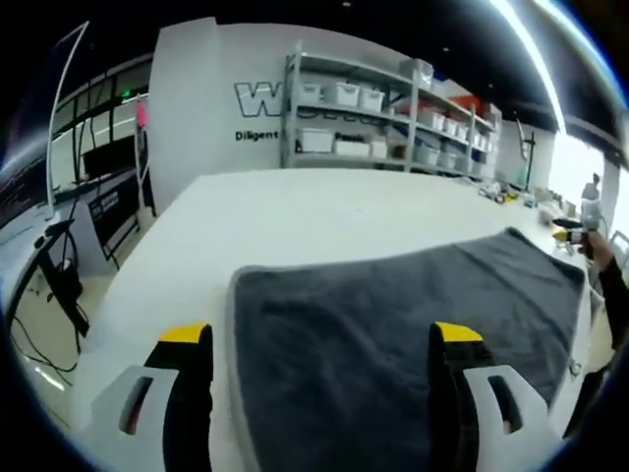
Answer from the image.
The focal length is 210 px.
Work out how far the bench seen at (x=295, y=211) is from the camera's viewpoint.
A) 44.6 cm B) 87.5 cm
A)
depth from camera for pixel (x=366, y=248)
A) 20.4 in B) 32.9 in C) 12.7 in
C)
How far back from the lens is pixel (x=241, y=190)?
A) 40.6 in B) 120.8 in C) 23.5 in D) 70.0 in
C)
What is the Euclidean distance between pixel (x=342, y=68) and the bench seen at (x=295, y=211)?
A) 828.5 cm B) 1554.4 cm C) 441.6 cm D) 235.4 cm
D)
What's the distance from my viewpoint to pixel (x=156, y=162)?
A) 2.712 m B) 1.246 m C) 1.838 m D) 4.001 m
C)
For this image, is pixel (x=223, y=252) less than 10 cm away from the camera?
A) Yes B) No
B)
